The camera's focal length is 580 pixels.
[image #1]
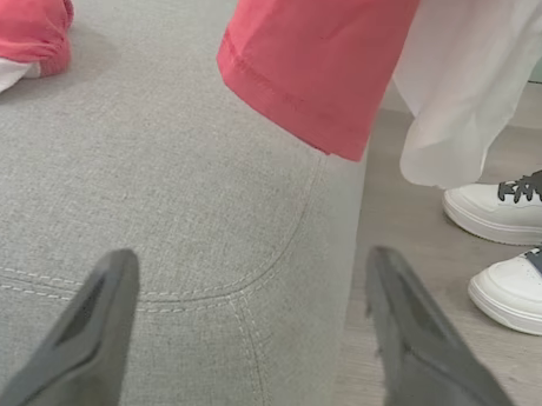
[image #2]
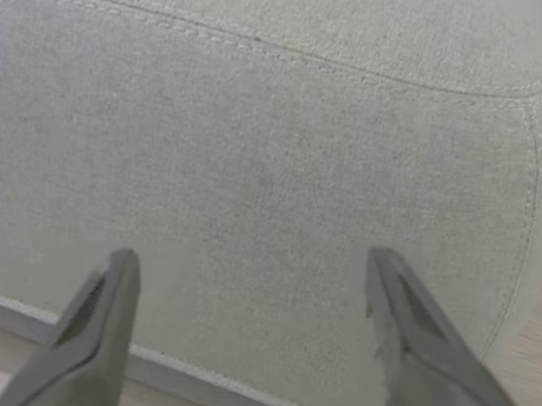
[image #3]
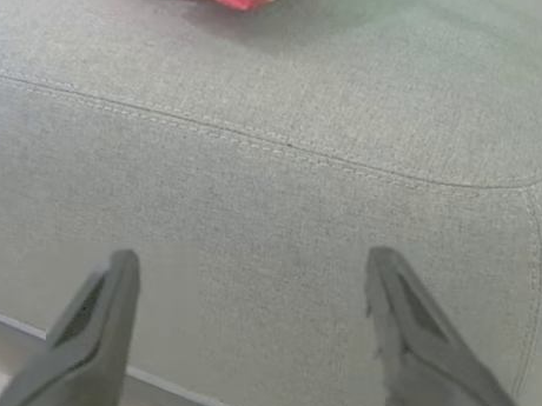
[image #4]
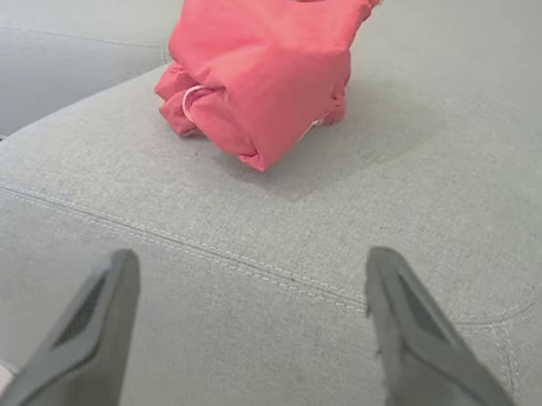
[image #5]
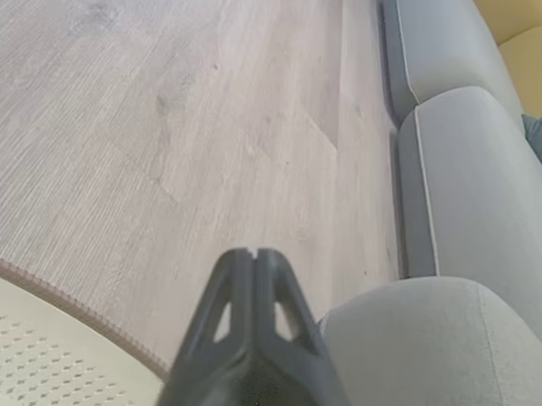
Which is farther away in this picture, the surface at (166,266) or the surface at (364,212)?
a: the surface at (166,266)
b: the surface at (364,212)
b: the surface at (364,212)
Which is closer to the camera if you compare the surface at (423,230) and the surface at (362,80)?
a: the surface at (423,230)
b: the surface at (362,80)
a: the surface at (423,230)
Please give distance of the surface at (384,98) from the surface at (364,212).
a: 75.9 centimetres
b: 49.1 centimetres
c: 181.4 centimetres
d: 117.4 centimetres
a: 75.9 centimetres
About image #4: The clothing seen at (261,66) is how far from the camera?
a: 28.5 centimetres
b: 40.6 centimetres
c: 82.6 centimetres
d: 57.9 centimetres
b: 40.6 centimetres
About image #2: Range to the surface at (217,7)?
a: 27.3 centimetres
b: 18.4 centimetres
a: 27.3 centimetres
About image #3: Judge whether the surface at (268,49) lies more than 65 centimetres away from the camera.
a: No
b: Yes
a: No
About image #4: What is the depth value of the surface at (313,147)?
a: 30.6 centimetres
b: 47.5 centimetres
b: 47.5 centimetres
